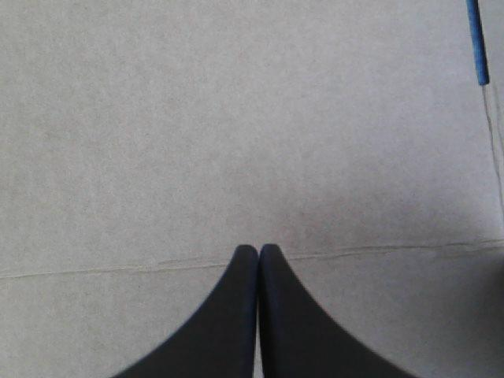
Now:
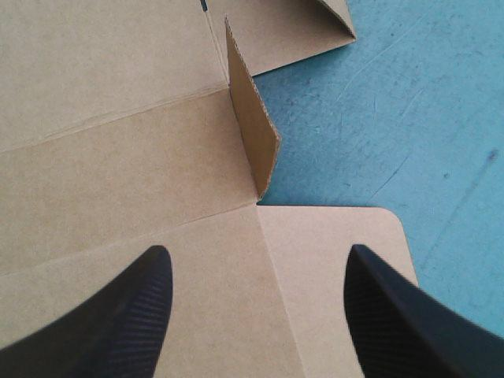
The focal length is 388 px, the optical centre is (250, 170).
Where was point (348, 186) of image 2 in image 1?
out of view
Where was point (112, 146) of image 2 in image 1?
hidden
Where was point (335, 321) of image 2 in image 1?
out of view
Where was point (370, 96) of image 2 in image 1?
out of view
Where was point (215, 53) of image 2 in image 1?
[486, 174]
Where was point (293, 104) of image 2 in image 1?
out of view
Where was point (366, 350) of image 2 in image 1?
on the gripper
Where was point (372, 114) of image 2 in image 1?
out of view
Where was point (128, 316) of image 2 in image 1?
on the gripper
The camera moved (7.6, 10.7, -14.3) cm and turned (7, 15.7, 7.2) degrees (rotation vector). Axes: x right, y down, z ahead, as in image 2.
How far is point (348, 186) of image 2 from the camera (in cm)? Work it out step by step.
In image 1: out of view, so can't triangulate
Estimated depth ≈ 30.5 cm
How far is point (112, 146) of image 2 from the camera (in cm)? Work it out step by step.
In image 1: hidden, so can't triangulate
Estimated depth ≈ 31.3 cm
